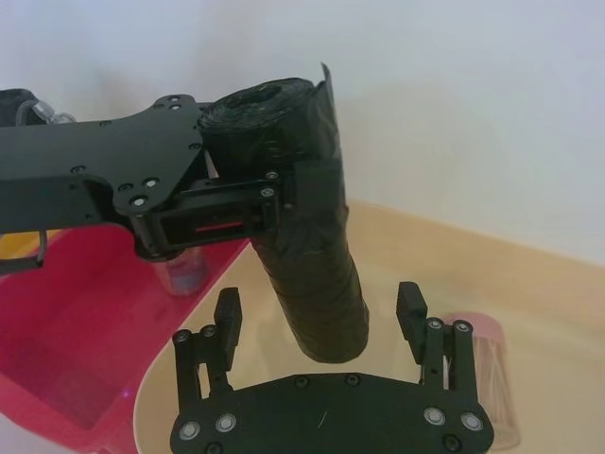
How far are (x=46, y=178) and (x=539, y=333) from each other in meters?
0.353

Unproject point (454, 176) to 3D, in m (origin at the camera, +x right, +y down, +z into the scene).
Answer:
(0.116, -0.039, 0.286)

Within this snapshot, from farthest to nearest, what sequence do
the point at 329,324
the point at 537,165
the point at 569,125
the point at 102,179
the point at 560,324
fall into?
1. the point at 560,324
2. the point at 537,165
3. the point at 569,125
4. the point at 329,324
5. the point at 102,179

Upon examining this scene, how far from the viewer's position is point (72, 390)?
11.92 inches

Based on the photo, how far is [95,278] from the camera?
377 millimetres

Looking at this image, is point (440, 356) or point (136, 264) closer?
point (440, 356)

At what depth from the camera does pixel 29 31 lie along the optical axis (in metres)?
0.409

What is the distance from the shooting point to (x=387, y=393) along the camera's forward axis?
10.5 cm

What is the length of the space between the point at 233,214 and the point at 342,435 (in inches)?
2.97

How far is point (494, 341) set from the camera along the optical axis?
264 millimetres

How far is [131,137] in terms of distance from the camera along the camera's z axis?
150 millimetres

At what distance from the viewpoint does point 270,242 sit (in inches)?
5.90

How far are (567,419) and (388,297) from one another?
15.7cm

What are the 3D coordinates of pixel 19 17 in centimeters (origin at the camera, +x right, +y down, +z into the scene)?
(-31.0, -22.8, 40.1)

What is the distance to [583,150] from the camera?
227 mm

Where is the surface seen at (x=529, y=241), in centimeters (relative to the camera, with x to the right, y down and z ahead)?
(17.8, 1.2, 29.1)

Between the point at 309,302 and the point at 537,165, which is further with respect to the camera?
the point at 537,165

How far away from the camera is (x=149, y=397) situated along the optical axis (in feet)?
0.730

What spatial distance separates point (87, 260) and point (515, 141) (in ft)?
1.262

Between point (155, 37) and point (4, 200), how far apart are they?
263mm

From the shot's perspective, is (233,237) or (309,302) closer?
(233,237)

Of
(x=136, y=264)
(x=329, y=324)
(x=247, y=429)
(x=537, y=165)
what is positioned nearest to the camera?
(x=247, y=429)

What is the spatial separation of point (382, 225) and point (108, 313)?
271 mm
